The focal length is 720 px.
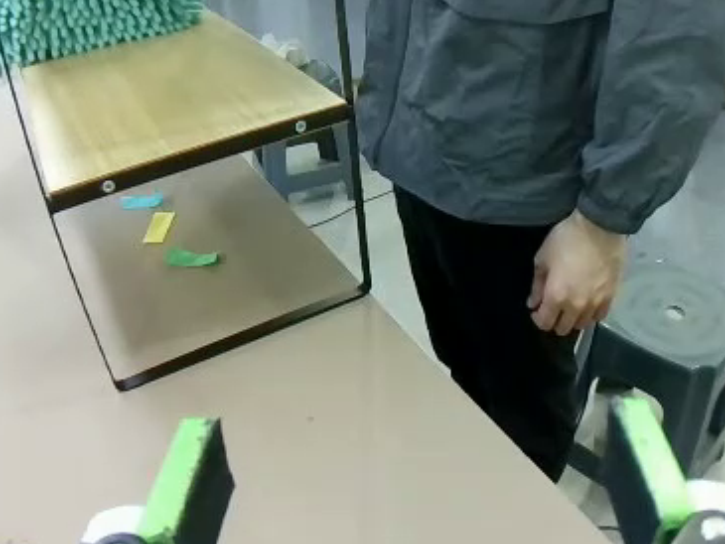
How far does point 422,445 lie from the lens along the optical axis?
17.19 inches

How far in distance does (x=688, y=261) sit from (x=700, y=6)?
1.533 metres

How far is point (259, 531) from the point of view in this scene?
39.4 centimetres

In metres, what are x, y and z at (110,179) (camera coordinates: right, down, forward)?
(-0.152, -0.054, 0.410)

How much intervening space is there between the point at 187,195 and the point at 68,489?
36.5 cm

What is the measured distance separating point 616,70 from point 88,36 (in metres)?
0.473

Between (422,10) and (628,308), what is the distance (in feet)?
2.380

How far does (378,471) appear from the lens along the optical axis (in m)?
0.424

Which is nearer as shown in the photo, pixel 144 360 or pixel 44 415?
pixel 44 415

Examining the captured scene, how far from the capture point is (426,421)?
453 millimetres

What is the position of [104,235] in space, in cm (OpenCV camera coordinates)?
(-25.1, -3.3, 66.4)

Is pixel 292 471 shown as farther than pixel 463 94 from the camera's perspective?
No

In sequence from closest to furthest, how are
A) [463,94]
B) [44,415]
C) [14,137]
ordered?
[44,415], [463,94], [14,137]

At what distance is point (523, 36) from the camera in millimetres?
548

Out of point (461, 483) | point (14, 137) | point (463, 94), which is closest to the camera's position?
point (461, 483)

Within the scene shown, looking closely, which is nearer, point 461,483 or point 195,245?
point 461,483

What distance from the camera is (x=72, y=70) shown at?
0.581m

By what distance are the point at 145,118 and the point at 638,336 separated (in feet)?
2.913

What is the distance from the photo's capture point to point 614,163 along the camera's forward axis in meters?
0.496

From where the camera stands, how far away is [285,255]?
0.622 meters

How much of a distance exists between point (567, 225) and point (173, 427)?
0.337 m

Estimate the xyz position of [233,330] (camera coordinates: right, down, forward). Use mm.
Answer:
(-98, 45, 540)

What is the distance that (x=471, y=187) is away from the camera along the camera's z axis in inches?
25.49
